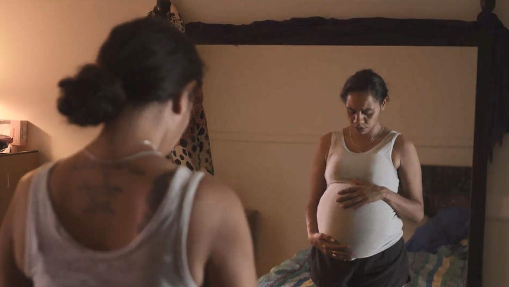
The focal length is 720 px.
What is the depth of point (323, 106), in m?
2.03
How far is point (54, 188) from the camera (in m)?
1.36
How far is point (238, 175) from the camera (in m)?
2.08
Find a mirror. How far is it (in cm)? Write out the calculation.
Position in the image: (312, 106)
Edge pixels: (205, 109), (470, 168)
Apparent size = sqrt((470 - 205)^2 + (168 - 109)^2) = 271 px
Physical size: about 77.9 cm
Depth = focal length * physical size / apparent size = 720 * 77.9 / 271 = 207.0 cm
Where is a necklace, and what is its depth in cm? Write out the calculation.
Position in the image: (129, 157)
Edge pixels: (89, 158), (162, 152)
Apparent size = sqrt((162 - 89)^2 + (158 - 152)^2) = 73 px
Physical size: about 13.7 cm
Depth = focal length * physical size / apparent size = 720 * 13.7 / 73 = 135.1 cm
